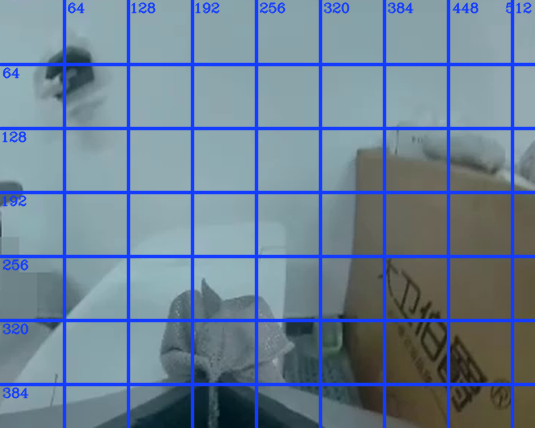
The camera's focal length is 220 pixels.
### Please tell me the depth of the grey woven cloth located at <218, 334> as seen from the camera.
roughly 0.104 m

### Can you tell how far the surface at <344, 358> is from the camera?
roughly 0.689 m

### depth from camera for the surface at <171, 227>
roughly 0.722 m

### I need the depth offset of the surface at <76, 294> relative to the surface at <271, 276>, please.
roughly 0.425 m

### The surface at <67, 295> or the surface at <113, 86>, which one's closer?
the surface at <113, 86>

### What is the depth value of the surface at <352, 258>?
roughly 0.749 m

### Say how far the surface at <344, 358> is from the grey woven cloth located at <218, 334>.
roughly 0.786 m

